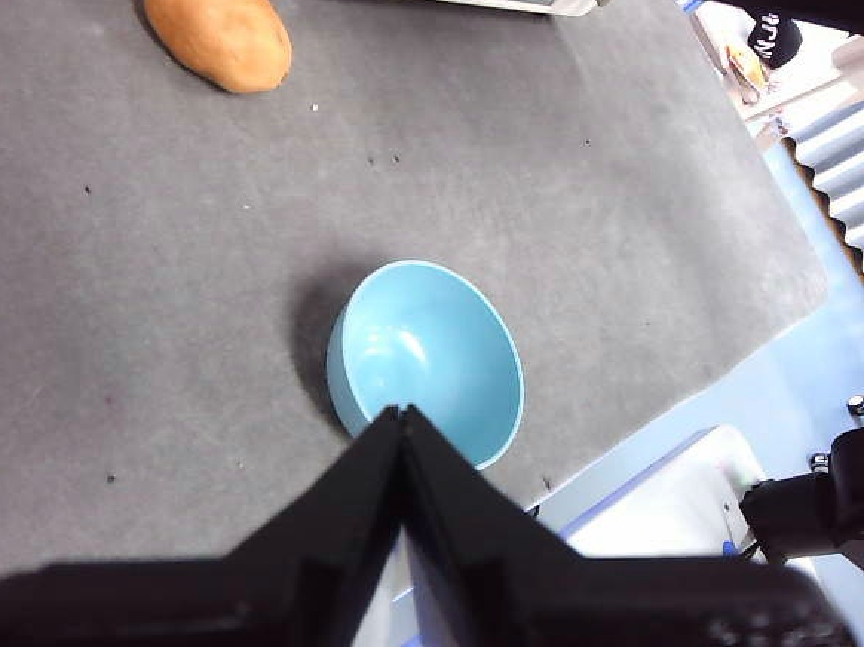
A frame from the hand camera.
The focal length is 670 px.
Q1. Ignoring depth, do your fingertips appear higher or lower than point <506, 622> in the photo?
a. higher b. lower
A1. a

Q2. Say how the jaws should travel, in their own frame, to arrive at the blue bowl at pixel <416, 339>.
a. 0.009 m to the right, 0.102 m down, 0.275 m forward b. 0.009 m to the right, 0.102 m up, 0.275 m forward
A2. a

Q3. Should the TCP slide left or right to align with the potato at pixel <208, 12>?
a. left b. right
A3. a

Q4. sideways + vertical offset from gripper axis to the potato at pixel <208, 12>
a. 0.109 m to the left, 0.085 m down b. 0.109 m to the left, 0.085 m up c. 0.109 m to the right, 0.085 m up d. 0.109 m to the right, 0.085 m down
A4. b

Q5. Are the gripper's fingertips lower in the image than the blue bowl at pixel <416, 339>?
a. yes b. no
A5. a

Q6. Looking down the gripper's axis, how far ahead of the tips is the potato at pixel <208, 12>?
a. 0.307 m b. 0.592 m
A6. a

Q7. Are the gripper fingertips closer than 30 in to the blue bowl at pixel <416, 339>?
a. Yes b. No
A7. a

